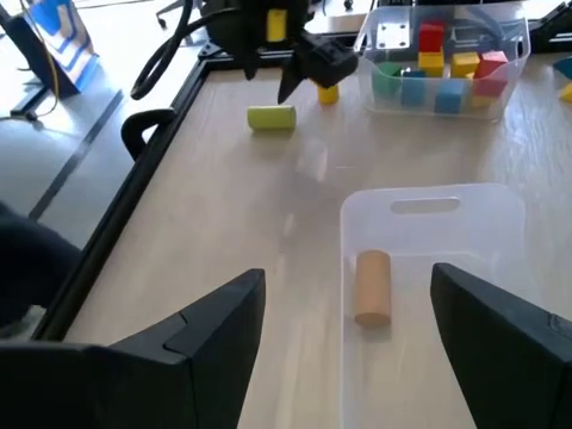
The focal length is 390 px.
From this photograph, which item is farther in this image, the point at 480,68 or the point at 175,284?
the point at 480,68

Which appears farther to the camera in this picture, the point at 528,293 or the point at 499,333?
the point at 528,293

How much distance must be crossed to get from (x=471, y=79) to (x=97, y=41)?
10.831 ft

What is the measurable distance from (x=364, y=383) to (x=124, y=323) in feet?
0.748

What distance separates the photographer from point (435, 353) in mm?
302

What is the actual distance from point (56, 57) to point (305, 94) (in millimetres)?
2558

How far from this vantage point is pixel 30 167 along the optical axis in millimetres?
2153

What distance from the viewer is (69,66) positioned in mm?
2578

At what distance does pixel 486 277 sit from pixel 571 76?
341mm

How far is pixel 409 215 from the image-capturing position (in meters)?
0.325

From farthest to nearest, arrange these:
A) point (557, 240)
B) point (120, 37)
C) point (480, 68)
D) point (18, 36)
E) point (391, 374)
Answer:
point (120, 37)
point (18, 36)
point (480, 68)
point (557, 240)
point (391, 374)

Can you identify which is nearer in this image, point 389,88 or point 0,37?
point 389,88

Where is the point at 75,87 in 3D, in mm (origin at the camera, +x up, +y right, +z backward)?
(844, -1395, -2613)

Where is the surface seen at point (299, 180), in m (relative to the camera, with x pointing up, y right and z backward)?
(0.040, 0.017, -0.454)

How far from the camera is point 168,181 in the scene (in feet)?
1.613

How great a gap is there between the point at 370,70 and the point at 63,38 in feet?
9.059

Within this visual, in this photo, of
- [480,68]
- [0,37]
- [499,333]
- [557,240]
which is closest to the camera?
[499,333]

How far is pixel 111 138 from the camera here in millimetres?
2221

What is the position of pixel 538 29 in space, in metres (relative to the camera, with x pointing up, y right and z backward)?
(0.255, 0.346, -0.513)

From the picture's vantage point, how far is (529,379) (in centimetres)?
6.3

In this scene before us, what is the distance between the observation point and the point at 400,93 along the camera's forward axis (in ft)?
1.576

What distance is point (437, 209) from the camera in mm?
331

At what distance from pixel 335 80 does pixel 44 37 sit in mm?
2720
